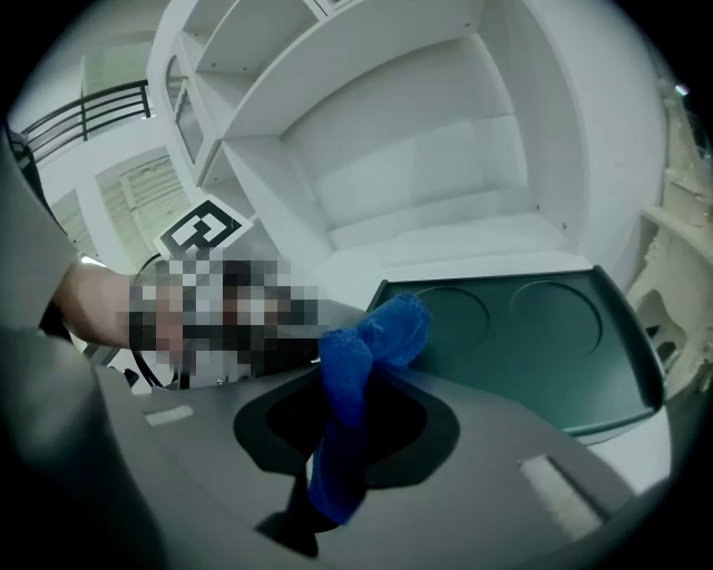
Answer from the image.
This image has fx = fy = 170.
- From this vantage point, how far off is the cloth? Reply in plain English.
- Around 3.8 inches.
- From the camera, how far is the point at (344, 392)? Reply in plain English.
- About 3.0 inches from the camera.
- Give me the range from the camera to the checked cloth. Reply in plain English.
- This image doesn't seem to have a checked cloth in it.
